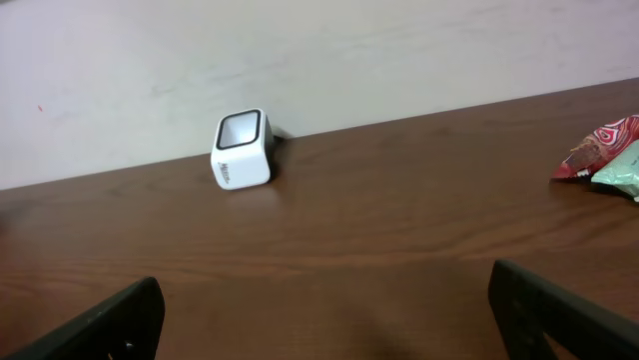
> How far apart are the jaw tips and the packets at pixel [606, 150]?
37.8 cm.
